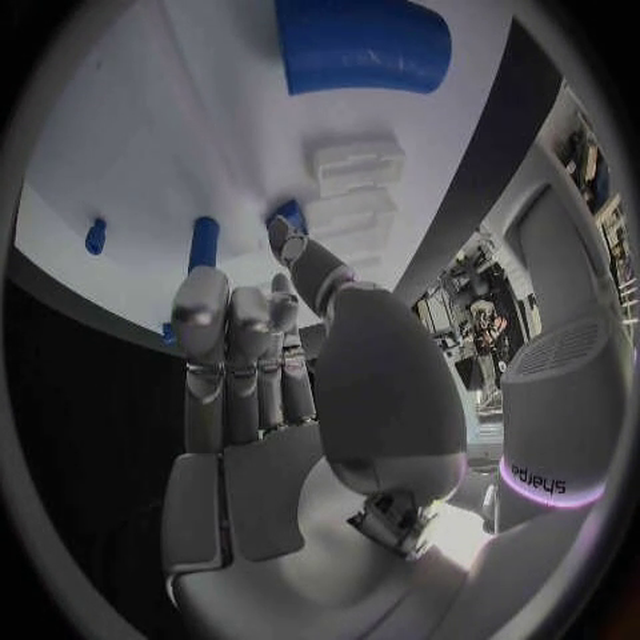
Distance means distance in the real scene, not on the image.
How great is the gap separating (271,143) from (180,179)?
53mm

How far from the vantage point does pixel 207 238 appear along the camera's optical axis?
0.09 metres

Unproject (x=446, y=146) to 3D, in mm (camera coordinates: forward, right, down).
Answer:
(85, 93, -99)

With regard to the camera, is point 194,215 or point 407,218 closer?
point 194,215

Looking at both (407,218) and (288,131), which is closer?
(288,131)

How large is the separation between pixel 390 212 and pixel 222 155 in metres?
0.11

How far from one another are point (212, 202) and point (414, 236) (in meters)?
0.19

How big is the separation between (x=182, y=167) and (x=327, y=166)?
80 millimetres

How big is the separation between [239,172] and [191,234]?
0.05m

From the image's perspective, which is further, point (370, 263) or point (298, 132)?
point (370, 263)

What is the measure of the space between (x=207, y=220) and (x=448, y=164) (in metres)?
0.18

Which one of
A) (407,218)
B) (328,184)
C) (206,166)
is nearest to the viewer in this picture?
(206,166)

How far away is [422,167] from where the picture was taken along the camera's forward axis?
0.10m

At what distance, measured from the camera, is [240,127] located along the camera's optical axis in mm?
66

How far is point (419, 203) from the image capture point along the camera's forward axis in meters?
0.13

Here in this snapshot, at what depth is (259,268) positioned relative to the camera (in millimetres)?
166

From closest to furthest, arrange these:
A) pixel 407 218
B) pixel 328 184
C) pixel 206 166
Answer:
pixel 206 166 → pixel 328 184 → pixel 407 218

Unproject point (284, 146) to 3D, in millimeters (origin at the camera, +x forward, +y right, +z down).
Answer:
(81, -16, -77)

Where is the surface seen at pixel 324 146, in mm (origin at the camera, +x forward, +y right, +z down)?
(87, 6, -81)

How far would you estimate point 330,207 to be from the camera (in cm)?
11.7

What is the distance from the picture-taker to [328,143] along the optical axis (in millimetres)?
86

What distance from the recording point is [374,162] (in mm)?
98

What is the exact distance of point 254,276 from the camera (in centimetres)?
17.4
